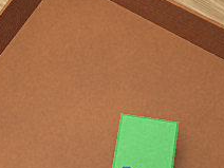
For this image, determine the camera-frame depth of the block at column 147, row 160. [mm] 220 mm
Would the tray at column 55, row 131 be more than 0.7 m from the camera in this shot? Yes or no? no
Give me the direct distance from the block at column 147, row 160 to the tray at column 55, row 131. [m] 0.088 m
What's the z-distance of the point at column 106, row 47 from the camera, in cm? 30.4 cm
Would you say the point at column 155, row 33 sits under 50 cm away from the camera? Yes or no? yes
